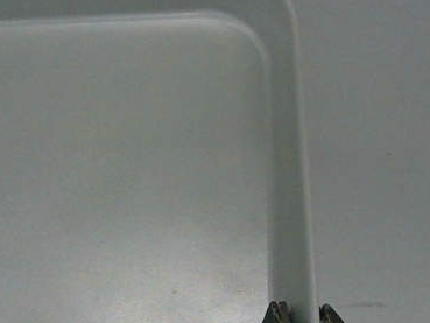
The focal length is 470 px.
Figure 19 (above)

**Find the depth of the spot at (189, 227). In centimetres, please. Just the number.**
11.8

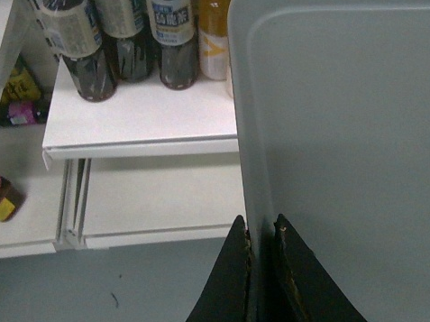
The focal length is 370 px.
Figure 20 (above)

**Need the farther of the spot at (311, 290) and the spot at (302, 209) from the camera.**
spot at (302, 209)

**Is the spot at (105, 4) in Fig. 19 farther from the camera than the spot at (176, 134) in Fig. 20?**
No.

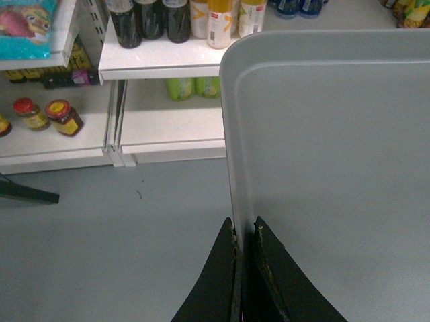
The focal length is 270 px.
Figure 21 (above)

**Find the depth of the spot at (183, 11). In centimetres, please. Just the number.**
68.6

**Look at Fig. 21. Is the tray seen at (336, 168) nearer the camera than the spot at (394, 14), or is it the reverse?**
tray seen at (336, 168)

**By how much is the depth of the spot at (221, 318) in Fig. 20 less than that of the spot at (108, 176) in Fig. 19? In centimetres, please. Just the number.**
6.4

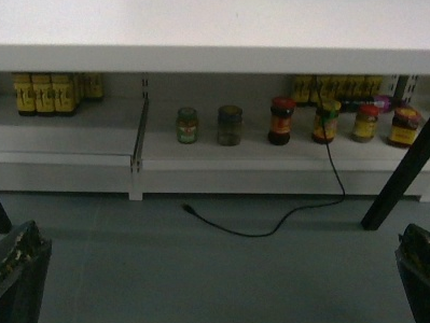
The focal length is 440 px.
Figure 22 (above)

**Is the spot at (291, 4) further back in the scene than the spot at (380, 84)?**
No.

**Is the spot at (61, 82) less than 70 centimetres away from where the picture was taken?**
No.

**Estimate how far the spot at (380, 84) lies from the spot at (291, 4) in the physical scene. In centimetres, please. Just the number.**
119.8

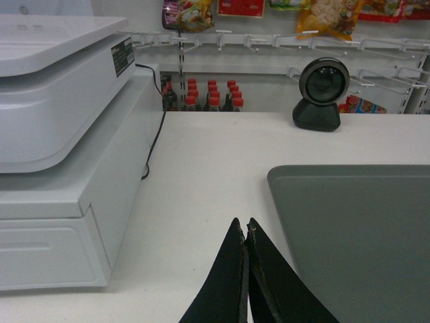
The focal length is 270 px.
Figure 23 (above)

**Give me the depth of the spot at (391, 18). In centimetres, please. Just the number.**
88.6

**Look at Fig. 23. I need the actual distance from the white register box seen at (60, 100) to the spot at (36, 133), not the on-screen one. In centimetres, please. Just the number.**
2.9

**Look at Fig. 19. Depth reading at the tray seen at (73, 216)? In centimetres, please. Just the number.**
12.4

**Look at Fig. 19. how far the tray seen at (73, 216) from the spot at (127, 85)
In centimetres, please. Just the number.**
4.4

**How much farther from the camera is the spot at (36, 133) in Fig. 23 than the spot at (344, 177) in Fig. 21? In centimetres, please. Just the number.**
5.0

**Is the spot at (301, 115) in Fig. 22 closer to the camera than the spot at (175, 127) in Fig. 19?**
No.

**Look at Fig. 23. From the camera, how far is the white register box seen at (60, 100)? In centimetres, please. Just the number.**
18.3

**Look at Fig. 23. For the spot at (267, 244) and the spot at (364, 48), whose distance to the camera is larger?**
spot at (364, 48)

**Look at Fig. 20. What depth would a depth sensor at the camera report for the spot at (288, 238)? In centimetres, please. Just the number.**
8.3

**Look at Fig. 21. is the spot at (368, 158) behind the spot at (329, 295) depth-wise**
Yes.

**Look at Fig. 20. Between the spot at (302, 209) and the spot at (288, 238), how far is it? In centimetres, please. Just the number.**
2.6

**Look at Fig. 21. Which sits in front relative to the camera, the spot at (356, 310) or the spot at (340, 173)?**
spot at (356, 310)

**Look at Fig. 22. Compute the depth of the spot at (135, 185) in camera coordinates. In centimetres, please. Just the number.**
126.2

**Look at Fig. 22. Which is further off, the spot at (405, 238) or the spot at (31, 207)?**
spot at (31, 207)

